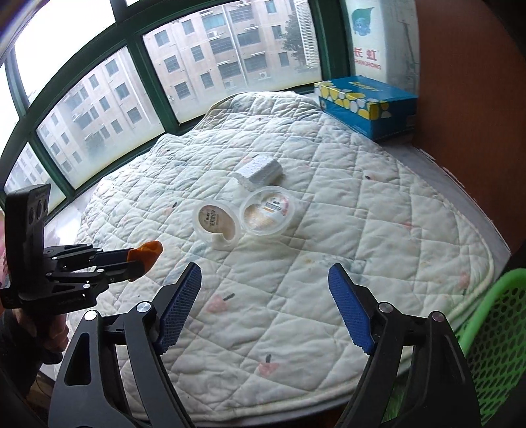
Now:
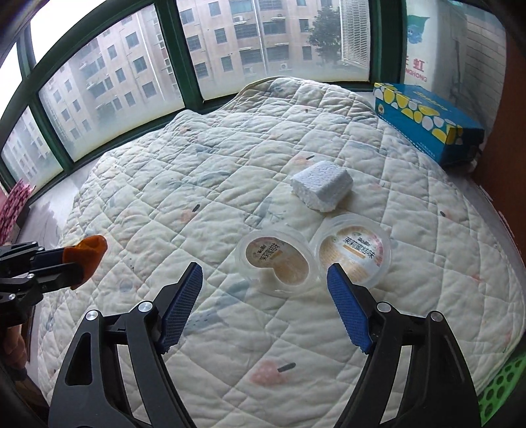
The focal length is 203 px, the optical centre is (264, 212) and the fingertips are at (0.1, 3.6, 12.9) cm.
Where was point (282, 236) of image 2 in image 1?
[217, 204]
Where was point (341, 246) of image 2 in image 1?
[262, 208]
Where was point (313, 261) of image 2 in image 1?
[237, 218]
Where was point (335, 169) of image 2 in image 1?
[266, 160]
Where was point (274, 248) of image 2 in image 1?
[214, 214]
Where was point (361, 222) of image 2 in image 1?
[275, 190]
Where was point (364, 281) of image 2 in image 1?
[273, 226]
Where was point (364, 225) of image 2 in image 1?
[276, 191]
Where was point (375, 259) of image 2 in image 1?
[282, 212]
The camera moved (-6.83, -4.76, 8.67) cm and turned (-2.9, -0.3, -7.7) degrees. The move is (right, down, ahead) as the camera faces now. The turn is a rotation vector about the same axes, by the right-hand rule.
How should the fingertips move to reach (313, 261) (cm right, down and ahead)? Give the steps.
Same point in image 1: (237, 218)
Lens distortion: small
Without the rotation = (237, 218) rotated by (2.9, 0.3, 7.7) degrees = (238, 204)
Disparity in x = 238 - 313 = -75 px
Pixels from centre = 238 - 264 = -26 px
Depth = (focal length * move right - pixels from centre * move ahead) / disparity = (203 * (-6.83) - (-26) * 8.67) / (-75) = (-1386.49 - (-225.42)) / (-75) = -1161.07 / (-75) = 15.5 cm
Right of the camera: about 3.9 cm
Down from the camera: about 3.9 cm
From the fingertips = (right, down, depth) - fingertips = (3.9, 3.9, 15.5) - (0.1, 3.6, 12.9) = (3.8, 0.3, 2.6) cm
Between the fingers? no
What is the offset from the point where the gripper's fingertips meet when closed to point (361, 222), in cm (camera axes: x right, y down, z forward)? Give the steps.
Same point in image 1: (275, 190)
Lens distortion: too large to triangulate
Depth: about 16.8 cm
Right of the camera: about 8.7 cm
Down from the camera: about 0.9 cm
From the fingertips = (right, down, depth) - fingertips = (8.7, 0.9, 16.8) - (0.1, 3.6, 12.9) = (8.6, -2.7, 3.9) cm
Between the fingers? no
